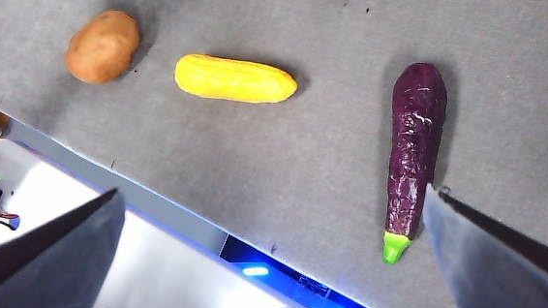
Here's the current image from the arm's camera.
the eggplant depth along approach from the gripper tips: 20.2 cm
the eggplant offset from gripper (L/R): Right: 10.8 cm
